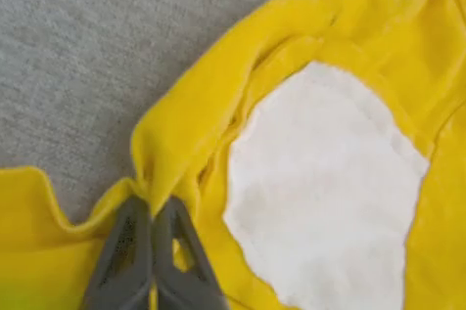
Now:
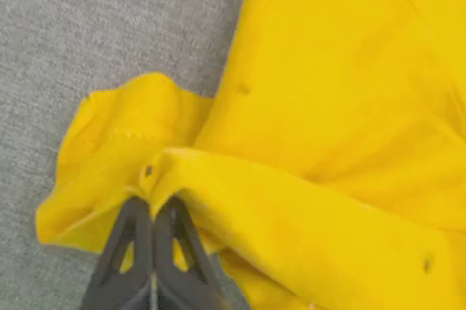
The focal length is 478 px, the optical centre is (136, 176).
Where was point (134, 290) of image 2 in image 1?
moved
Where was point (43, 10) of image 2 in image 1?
out of view
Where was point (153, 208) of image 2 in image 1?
moved
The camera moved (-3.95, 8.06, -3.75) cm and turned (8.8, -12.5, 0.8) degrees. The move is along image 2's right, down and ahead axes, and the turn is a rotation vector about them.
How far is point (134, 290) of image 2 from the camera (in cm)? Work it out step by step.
Same point in image 1: it moved, so can't triangulate
Depth ≈ 7.7 cm
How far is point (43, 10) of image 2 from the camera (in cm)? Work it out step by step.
Same point in image 1: out of view, so can't triangulate
Depth ≈ 12.6 cm
